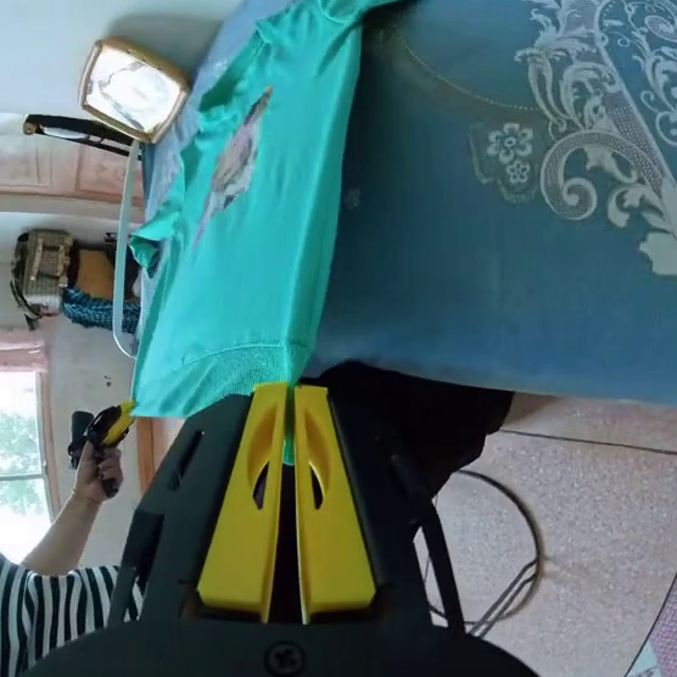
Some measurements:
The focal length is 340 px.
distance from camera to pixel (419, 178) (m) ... 0.33
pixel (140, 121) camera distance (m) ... 1.11
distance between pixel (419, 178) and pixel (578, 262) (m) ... 0.18
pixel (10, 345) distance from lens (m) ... 2.30
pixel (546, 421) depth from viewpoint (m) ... 0.72
